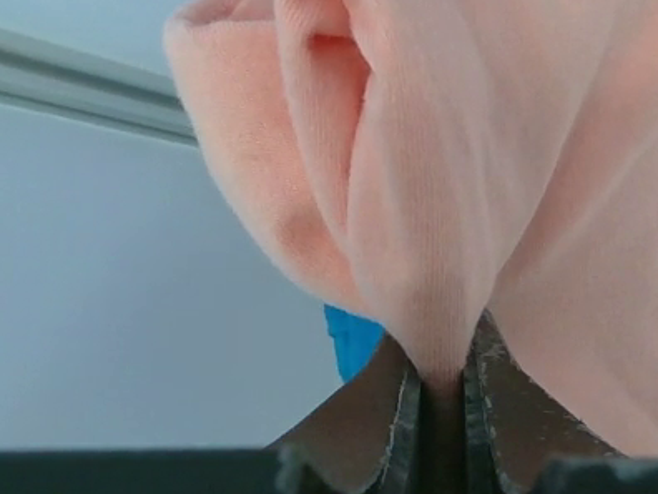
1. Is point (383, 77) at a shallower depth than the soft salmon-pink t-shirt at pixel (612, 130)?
Yes
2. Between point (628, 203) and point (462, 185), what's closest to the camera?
I'd say point (462, 185).
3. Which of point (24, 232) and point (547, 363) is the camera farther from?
Point (24, 232), it's more distant.
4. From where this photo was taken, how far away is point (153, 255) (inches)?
About 19.3 inches.
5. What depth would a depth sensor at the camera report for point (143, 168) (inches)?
Close to 19.4 inches.
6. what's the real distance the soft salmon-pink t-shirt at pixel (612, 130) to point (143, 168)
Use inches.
Straight line: 14.6 inches.
